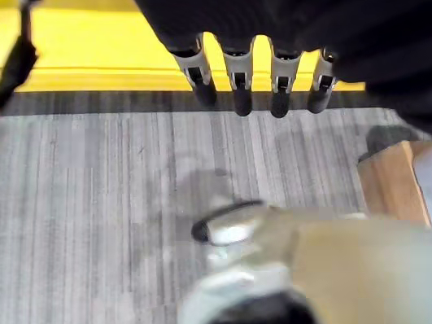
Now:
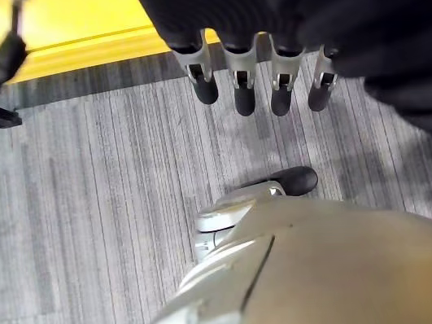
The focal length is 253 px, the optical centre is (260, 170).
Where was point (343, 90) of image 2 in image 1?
[293, 142]
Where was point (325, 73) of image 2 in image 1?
on the gripper
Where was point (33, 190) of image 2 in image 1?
out of view
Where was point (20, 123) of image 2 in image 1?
out of view
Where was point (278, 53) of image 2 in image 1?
on the gripper
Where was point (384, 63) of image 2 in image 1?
on the gripper
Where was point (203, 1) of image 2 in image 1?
on the gripper
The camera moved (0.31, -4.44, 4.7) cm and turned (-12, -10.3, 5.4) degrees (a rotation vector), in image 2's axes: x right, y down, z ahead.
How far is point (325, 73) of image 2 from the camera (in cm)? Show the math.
Match in image 1: it moves with the camera, so can't triangulate
Depth ≈ 13.0 cm
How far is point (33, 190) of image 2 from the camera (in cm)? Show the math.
Match in image 1: out of view, so can't triangulate
Depth ≈ 61.9 cm
